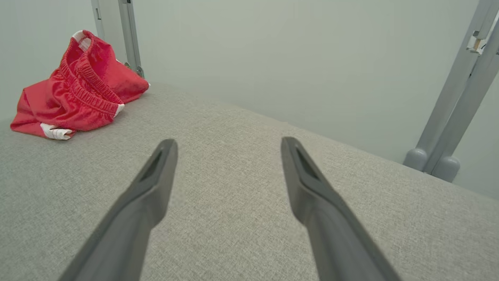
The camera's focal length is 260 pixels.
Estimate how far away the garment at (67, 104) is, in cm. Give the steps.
Actual size ≈ 17.0 cm
Endpoints: (38, 135), (114, 57)
Apparent size = √((114 - 38)² + (135 - 57)²) = 109 px
Distance = focal length × actual size / apparent size = 260 × 17.0 / 109 = 40.6 cm
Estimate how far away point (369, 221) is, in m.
0.251
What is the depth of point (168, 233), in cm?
24.8
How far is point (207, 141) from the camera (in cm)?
37.4
